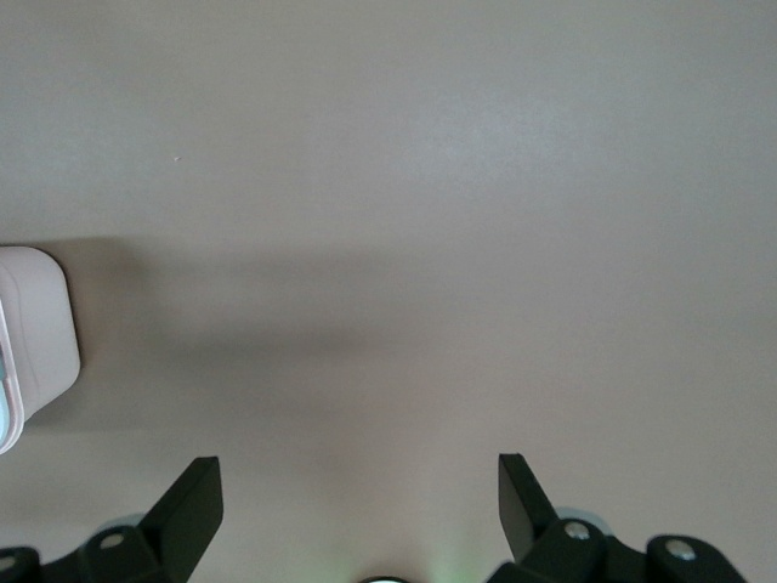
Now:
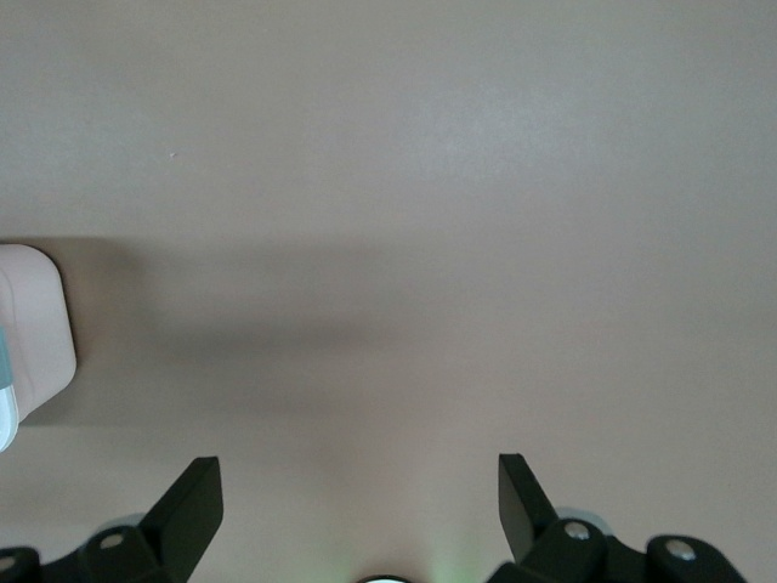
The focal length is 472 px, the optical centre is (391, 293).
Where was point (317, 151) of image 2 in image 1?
[319, 155]
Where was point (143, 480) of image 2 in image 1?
[145, 481]
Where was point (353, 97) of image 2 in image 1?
[354, 102]
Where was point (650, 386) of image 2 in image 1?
[647, 387]
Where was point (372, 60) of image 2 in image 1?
[372, 66]
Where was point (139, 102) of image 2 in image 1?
[144, 107]
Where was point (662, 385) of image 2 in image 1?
[659, 386]
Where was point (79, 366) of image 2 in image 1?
[83, 366]
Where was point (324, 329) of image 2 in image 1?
[325, 330]
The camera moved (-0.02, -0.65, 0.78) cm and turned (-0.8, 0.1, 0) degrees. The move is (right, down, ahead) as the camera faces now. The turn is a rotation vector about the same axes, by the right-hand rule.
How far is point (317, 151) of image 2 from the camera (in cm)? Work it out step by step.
In image 1: (319, 155)
Lens distortion: small
With the camera's turn undone = (319, 155) rotated by (0.8, -0.1, 0) degrees = (318, 148)
Shift in y = 148 - 151 = -3 px, too small to triangulate
Depth ≈ 54.3 cm
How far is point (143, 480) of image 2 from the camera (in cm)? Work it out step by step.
In image 1: (145, 481)
Lens distortion: small
With the camera's turn undone = (145, 481) rotated by (0.8, -0.1, 0) degrees = (145, 474)
Shift in y = 474 - 480 = -6 px, too small to triangulate
Depth ≈ 65.6 cm
